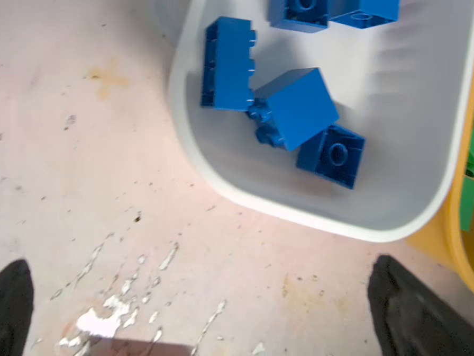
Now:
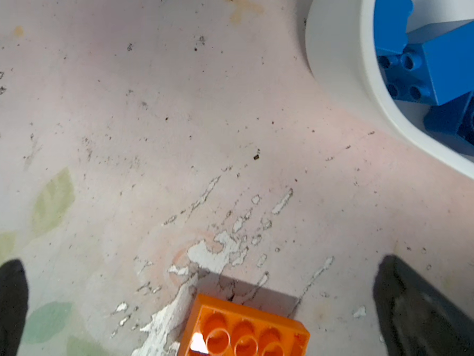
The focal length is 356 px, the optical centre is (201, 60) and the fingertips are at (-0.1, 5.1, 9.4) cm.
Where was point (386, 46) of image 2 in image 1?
[230, 106]
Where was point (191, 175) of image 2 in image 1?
[73, 248]
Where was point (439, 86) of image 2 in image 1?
[287, 134]
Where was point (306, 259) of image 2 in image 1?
[199, 307]
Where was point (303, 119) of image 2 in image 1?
[180, 176]
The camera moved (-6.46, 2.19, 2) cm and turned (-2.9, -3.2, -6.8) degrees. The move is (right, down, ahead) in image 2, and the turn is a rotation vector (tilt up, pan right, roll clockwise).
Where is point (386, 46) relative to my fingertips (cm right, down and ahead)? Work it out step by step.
In image 1: (230, 106)
Lens distortion: small
With the camera's turn undone = (230, 106) rotated by (2.9, 3.2, 6.8) degrees = (245, 92)
Disparity in x = 245 - 386 = -141 px
Pixels from centre = 245 - 201 = 44 px
Depth = (focal length · move right - pixels from centre · move ahead) / disparity = (356 · (-6.46) - 44 · 2) / (-141) = (-2299.76 - 88) / (-141) = -2387.76 / (-141) = 16.9 cm
Right of the camera = (x - centre x) · depth / focal length = (386 - 201) · 16.9 / 356 = 8.8 cm
Down from the camera = (y - centre y) · depth / focal length = (46 - 60) · 16.9 / 356 = -0.7 cm
Offset = (right, down, depth) - fingertips = (8.8, -0.7, 16.9) - (-0.1, 5.1, 9.4) = (8.9, -5.8, 7.5) cm
Would the fingertips close on that exact spot? no
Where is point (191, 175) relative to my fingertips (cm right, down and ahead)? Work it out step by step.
In image 1: (73, 248)
Lens distortion: small
With the camera's turn undone = (73, 248) rotated by (2.9, 3.2, 6.8) degrees = (78, 208)
Disparity in x = 78 - 191 = -113 px
Pixels from centre = 78 - 201 = -123 px
Depth = (focal length · move right - pixels from centre · move ahead) / disparity = (356 · (-6.46) - (-123) · 2) / (-113) = (-2299.76 - (-246)) / (-113) = -2053.76 / (-113) = 18.2 cm
Right of the camera ≈ -0.5 cm
Down from the camera ≈ 5.4 cm
Offset = (right, down, depth) - fingertips = (-0.5, 5.4, 18.2) - (-0.1, 5.1, 9.4) = (-0.4, 0.3, 8.8) cm
Would the fingertips close on that exact spot? no
